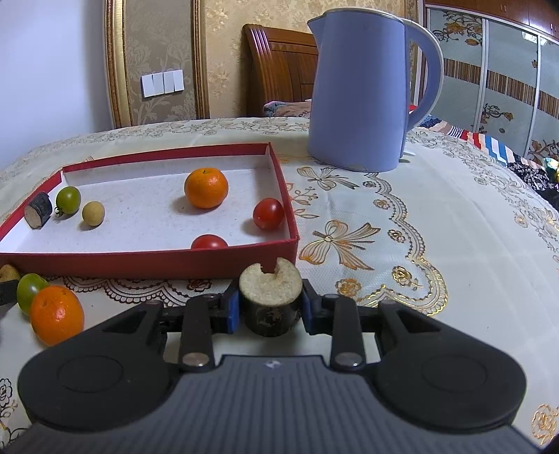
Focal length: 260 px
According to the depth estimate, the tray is 8.5in from the camera.
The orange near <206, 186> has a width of 1.7in.
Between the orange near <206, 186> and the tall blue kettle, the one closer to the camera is the orange.
